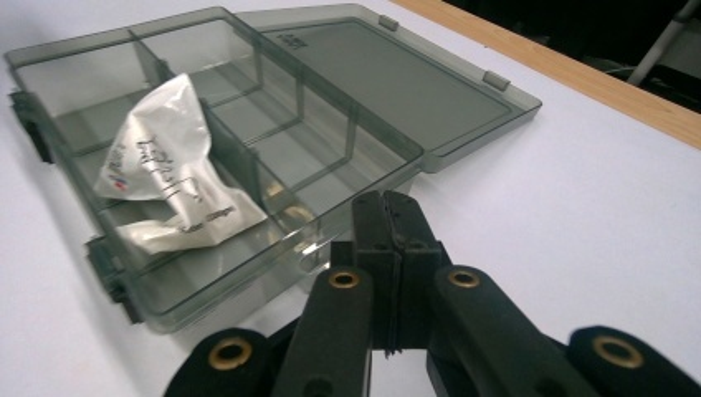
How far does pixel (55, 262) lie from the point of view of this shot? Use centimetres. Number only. 16.3
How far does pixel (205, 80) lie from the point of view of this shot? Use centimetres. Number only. 26.3
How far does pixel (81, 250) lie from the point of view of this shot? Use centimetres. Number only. 16.8
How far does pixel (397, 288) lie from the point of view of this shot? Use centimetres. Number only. 7.9
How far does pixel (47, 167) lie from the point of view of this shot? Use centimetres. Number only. 20.0
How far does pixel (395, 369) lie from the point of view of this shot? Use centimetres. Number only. 14.1
